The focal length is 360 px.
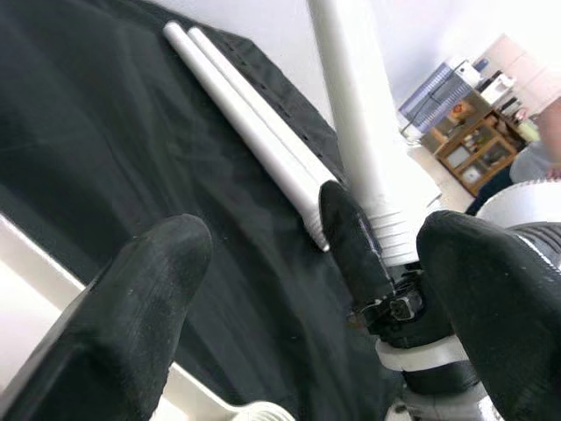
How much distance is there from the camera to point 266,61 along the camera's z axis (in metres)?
0.81

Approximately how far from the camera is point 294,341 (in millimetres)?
332

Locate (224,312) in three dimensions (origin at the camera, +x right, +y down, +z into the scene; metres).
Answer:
(-0.052, 0.091, 0.313)

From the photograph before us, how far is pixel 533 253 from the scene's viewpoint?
0.227ft

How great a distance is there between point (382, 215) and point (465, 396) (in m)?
0.10

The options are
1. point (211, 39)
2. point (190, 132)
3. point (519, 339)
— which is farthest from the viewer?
point (211, 39)

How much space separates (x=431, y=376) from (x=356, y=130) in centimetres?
13.5

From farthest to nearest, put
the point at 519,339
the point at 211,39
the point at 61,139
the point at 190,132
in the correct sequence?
the point at 211,39, the point at 190,132, the point at 61,139, the point at 519,339

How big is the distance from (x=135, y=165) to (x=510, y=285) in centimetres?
35.2

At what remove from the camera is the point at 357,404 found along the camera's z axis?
12.64 inches

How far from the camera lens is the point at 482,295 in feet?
0.25

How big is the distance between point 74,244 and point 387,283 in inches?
8.95

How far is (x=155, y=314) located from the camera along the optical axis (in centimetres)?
6.6

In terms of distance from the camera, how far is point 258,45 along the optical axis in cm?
80.4

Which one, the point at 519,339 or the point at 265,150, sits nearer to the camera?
the point at 519,339

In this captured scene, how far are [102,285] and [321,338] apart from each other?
31.5 cm

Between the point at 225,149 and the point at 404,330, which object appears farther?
the point at 225,149

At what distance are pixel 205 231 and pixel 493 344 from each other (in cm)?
7.4

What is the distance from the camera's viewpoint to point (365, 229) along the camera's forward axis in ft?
0.60

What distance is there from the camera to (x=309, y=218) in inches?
17.79

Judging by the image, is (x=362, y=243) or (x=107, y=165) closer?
(x=362, y=243)

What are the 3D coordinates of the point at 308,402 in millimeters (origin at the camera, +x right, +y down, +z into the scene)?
(19, 161, 297)

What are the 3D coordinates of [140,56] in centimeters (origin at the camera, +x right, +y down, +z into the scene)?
(-20.3, -21.5, 50.0)
